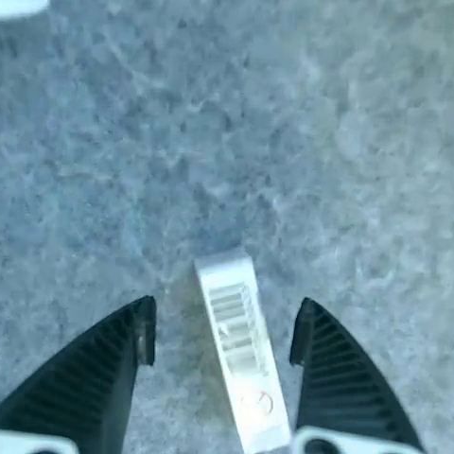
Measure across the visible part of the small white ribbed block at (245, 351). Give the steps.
True size: about 1.6 cm
Edge pixels: (218, 358), (271, 346)
Size in pixels = sqrt((271 - 218)^2 + (358 - 346)^2) = 54 px
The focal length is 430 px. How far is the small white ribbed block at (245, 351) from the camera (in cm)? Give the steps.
Depth = focal length * true size / size in pixels = 430 * 1.6 / 54 = 12.7 cm
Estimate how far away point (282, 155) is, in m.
0.127
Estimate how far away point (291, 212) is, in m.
0.131
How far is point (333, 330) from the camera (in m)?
0.108
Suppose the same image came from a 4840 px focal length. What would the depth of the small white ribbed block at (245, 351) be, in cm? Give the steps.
Depth = focal length * true size / size in pixels = 4840 * 1.6 / 54 = 143.4 cm
